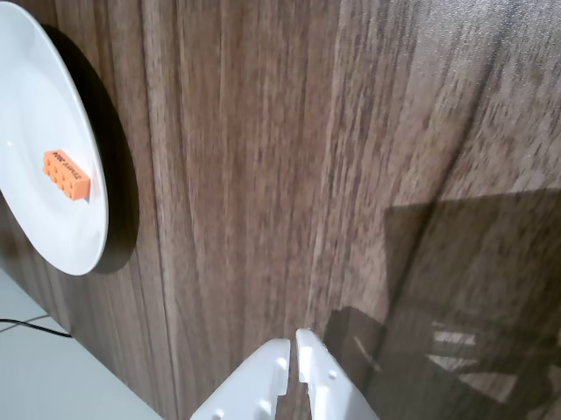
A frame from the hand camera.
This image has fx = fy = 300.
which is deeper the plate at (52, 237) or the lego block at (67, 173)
The plate, it's more distant.

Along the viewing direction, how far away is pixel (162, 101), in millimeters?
About 159 mm from the camera.

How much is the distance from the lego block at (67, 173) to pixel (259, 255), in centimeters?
approx 15.2 cm

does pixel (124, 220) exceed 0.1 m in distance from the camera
Yes

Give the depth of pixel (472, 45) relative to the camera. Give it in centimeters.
8.2 cm.

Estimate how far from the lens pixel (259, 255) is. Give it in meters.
Estimated at 0.152 m.

